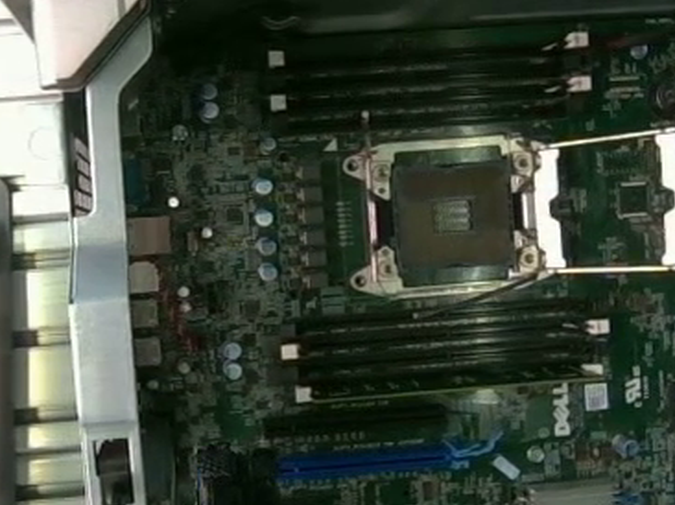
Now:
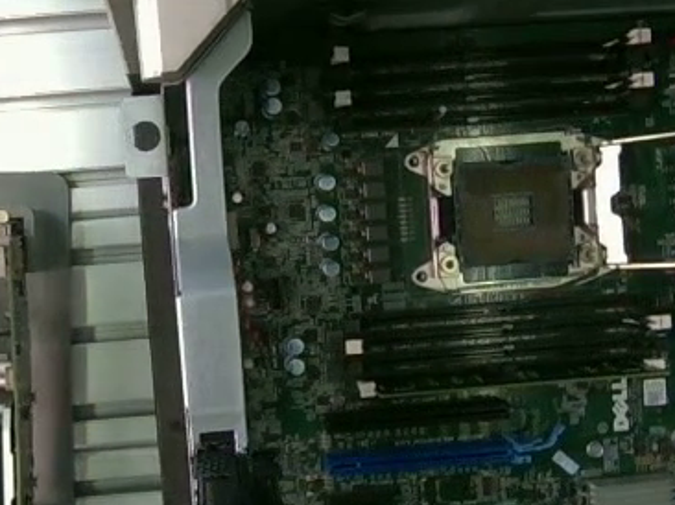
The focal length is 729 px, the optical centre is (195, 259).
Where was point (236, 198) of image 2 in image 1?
[172, 202]
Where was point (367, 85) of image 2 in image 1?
[305, 89]
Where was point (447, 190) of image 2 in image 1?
[385, 194]
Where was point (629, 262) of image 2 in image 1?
[568, 266]
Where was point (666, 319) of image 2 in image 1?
[604, 324]
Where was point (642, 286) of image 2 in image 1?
[583, 290]
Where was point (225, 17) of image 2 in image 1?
[120, 24]
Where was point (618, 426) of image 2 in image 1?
[559, 431]
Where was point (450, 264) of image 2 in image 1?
[389, 268]
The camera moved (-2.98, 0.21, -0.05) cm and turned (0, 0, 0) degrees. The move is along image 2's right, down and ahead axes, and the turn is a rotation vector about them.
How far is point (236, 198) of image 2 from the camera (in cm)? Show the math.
Same point in image 1: (172, 202)
Lens distortion: small
Corrected for the turn = (172, 202) rotated by (0, 0, 0) degrees = (172, 202)
Shift in x = 172 − 236 = -64 px
Pixels from centre = 172 − 195 = -23 px
Depth = (focal length × move right − pixels from centre × move ahead) / shift = (729 × (-2.98) − (-23) × (-0.05)) / (-64) = (-2172.42 − 1.15) / (-64) = -2173.57 / (-64) = 34.0 cm
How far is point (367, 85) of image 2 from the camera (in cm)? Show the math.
Same point in image 1: (305, 89)
Lens distortion: small
Corrected for the turn = (305, 89) rotated by (0, 0, 0) degrees = (305, 89)
Shift in x = 305 − 367 = -62 px
Pixels from centre = 305 − 195 = 110 px
Depth = (focal length × move right − pixels from centre × move ahead) / shift = (729 × (-2.98) − 110 × (-0.05)) / (-62) = (-2172.42 − (-5.5)) / (-62) = -2166.92 / (-62) = 35.0 cm
